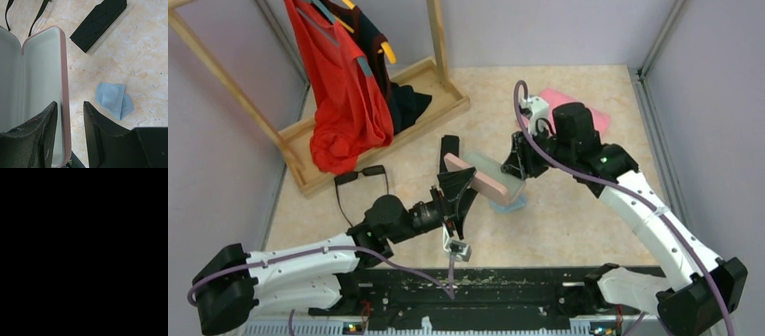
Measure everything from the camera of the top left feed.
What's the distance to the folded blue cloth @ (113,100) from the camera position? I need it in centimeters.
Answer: 35.6 cm
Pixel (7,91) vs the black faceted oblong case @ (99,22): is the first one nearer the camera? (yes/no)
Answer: yes
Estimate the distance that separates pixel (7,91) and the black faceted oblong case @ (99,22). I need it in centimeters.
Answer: 28.2 cm
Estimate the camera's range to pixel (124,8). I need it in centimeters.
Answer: 36.1 cm
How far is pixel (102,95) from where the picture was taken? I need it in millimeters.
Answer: 367 mm
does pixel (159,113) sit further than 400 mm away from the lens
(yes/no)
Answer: no
